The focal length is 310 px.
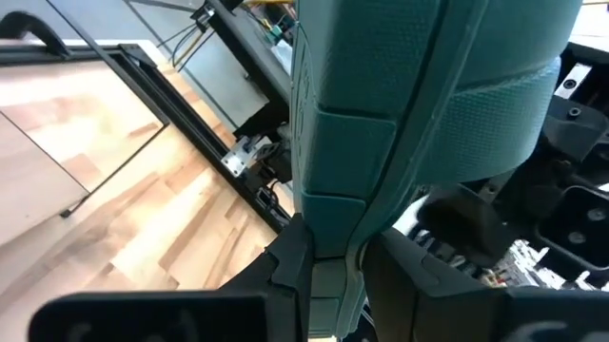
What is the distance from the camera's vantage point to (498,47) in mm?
64

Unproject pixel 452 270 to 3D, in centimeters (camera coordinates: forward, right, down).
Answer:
(6.5, 3.1, 2.1)

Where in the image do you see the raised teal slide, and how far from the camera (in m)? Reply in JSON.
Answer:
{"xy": [400, 124], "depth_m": 0.074}

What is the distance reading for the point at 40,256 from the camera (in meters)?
0.337

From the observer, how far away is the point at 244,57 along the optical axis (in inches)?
41.31

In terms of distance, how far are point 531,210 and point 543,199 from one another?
0.010 metres

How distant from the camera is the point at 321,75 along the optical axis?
0.070 metres

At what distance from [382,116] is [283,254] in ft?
0.132

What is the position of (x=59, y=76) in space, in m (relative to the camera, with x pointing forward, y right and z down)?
(0.513, -0.417, -0.164)

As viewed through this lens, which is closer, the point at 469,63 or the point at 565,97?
the point at 469,63

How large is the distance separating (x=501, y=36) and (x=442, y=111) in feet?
0.061

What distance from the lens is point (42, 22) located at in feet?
1.666

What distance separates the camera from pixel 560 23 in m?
0.063

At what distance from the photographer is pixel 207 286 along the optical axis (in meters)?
0.516

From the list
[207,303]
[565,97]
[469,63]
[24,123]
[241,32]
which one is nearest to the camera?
[207,303]

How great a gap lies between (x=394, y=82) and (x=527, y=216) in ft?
0.646

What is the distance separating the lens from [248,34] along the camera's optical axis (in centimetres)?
106.7

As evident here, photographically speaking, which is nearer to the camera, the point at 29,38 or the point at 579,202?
the point at 579,202
